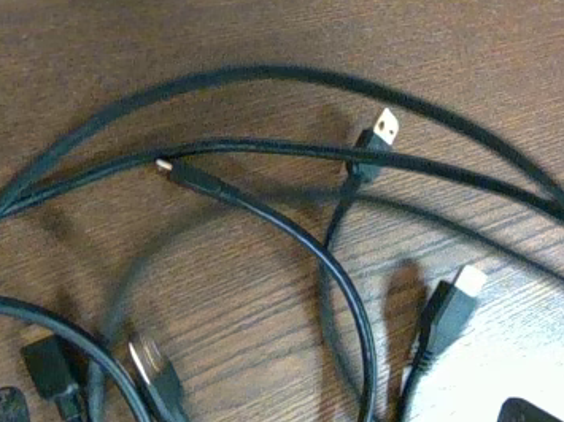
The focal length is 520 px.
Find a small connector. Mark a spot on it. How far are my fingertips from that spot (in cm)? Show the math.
Where the fingertips would meet: at (267, 421), depth ≈ 9.5 cm
Small connector: at (450, 308), depth ≈ 23.2 cm
Forward = object depth − fingertip depth = 23.2 − 9.5 = 13.7 cm
Right of the fingertips ≈ 8.1 cm
Down from the fingertips ≈ -0.2 cm
Distance = √(forward² + right² + down²) = √(13.7² + 8.1² + (-0.2)²) = 15.9 cm
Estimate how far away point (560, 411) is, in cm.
27.4
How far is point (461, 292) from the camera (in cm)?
23.4
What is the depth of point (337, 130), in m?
0.236
